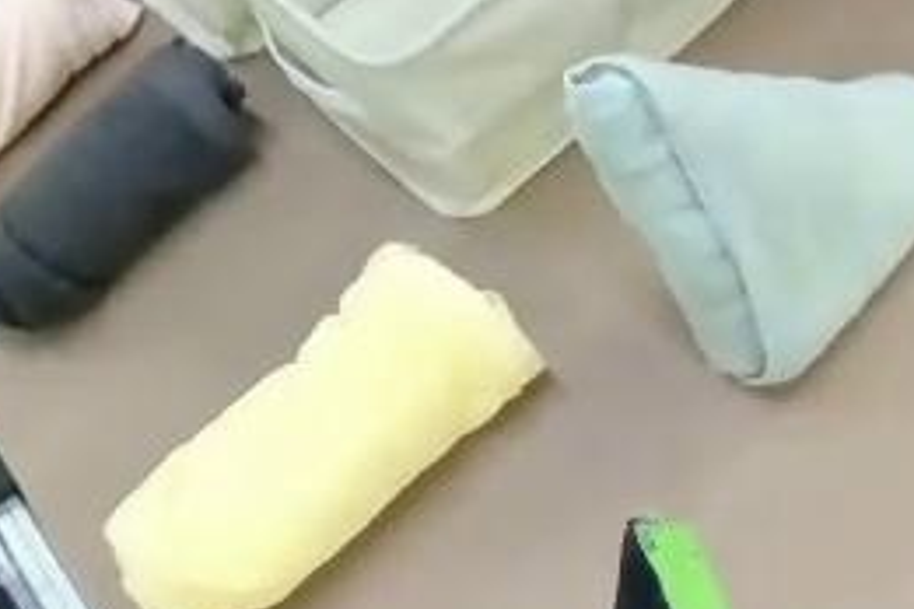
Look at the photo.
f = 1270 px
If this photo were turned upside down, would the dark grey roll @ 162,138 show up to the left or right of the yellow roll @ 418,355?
right
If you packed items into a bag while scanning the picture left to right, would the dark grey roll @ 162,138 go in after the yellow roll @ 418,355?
no
